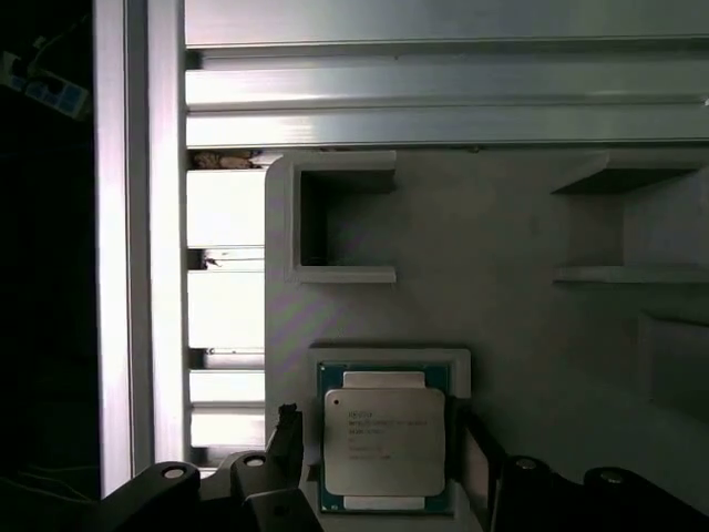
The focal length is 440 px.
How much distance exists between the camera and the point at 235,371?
0.175 metres

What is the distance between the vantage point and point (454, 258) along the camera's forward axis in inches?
6.50

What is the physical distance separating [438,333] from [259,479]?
0.090 metres

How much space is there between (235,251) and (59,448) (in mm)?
1145

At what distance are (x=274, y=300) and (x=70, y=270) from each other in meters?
1.042

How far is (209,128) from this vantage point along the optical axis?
0.175m

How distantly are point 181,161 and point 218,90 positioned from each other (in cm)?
3.2

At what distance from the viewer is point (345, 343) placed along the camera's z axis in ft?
0.545

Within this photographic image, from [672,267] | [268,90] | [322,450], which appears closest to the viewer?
[672,267]

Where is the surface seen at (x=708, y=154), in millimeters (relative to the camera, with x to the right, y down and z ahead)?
(103, -35, 125)

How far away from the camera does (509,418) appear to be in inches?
6.50

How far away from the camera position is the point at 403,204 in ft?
0.545

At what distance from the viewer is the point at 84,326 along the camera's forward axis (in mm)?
1008

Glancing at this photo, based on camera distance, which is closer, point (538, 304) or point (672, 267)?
point (672, 267)

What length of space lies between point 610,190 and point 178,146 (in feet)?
0.540

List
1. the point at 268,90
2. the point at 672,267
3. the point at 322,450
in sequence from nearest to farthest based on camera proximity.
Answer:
1. the point at 672,267
2. the point at 322,450
3. the point at 268,90

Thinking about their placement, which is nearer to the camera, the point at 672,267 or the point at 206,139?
the point at 672,267

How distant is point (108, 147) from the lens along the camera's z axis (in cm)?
17.5

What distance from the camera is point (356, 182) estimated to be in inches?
5.84

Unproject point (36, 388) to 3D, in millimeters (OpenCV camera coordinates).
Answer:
(-742, 267, 1017)

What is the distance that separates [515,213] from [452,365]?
0.062 m

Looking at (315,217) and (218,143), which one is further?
(218,143)

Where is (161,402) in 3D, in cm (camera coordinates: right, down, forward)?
(-7.8, 5.2, 17.7)
